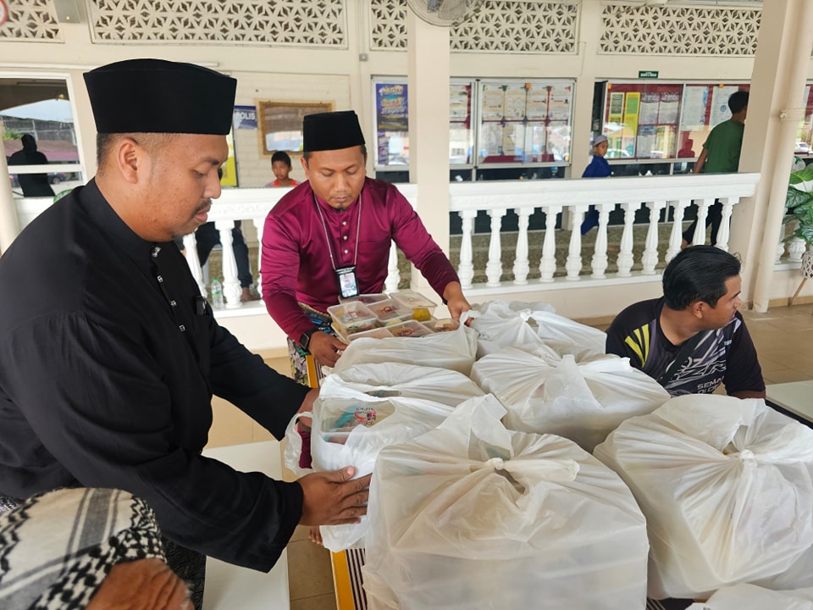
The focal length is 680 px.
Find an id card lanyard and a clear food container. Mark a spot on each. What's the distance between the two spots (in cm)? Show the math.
Id card lanyard: at (345, 271), depth ≈ 220.9 cm
Clear food container: at (352, 318), depth ≈ 192.7 cm
Difference in the image plane ≈ 15.3 cm
Depth difference = 220.9 - 192.7 = 28.2 cm
Total distance = sqrt(difference in the image plane^2 + depth difference^2) = sqrt(15.3^2 + 28.2^2) = 32.1 cm
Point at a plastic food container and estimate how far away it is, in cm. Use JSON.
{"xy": [351, 417], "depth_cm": 134.7}
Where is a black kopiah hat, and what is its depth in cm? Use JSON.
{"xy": [161, 98], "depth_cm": 117.6}
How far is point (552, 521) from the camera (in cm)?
103.6
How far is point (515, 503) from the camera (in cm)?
106.3
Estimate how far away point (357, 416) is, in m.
1.343
